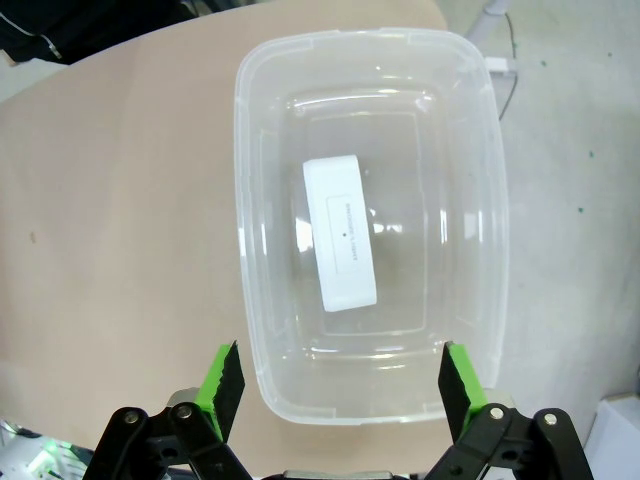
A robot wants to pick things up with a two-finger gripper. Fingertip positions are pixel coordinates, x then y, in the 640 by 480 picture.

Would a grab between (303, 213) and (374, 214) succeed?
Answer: Yes

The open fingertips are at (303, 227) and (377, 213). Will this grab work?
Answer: Yes

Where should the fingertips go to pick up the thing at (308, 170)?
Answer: [[305, 236], [378, 226]]

